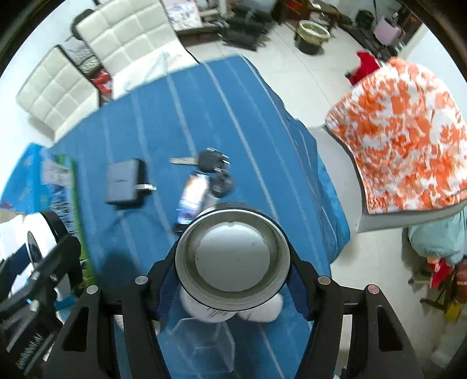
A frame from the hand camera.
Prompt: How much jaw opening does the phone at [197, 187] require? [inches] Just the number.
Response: 1.1

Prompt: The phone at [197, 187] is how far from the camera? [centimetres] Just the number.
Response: 21.7

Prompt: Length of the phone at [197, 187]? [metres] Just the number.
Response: 0.067

